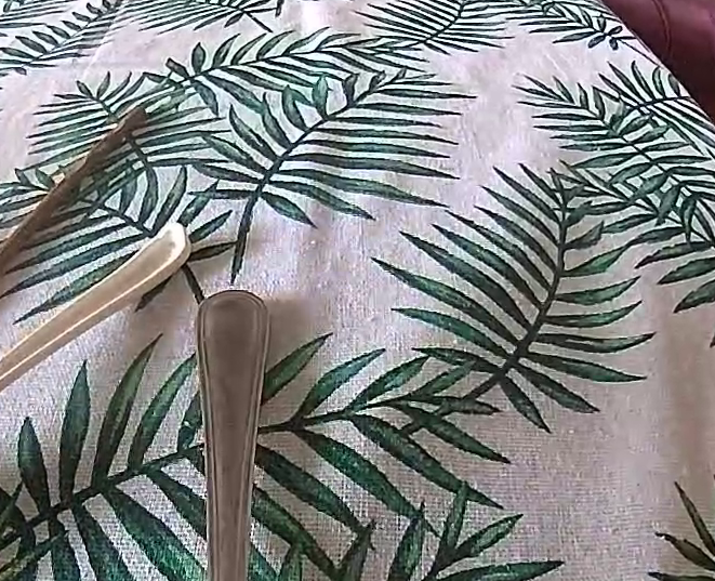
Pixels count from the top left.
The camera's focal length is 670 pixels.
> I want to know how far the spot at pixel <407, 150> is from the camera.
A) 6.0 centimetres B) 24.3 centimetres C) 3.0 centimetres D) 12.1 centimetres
B
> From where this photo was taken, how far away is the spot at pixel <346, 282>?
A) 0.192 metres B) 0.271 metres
A
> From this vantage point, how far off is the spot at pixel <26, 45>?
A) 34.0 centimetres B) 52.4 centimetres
A
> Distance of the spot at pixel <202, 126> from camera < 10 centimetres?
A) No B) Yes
A
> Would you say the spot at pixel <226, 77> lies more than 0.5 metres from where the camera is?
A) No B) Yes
A
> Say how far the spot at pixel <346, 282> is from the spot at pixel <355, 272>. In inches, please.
0.2 inches.
